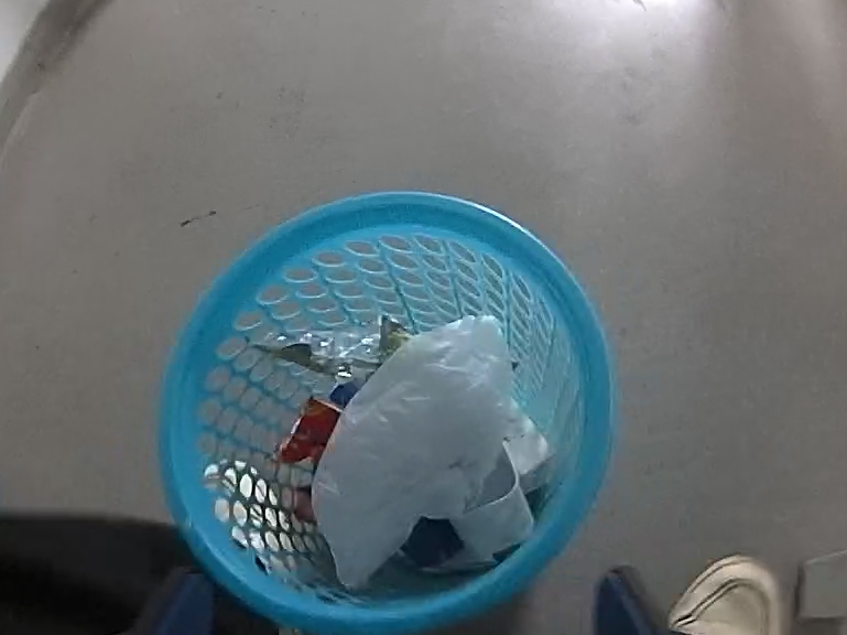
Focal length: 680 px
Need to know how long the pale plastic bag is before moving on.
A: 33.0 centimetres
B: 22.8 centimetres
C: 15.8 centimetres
C
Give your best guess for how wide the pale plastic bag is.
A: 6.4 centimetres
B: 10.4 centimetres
B
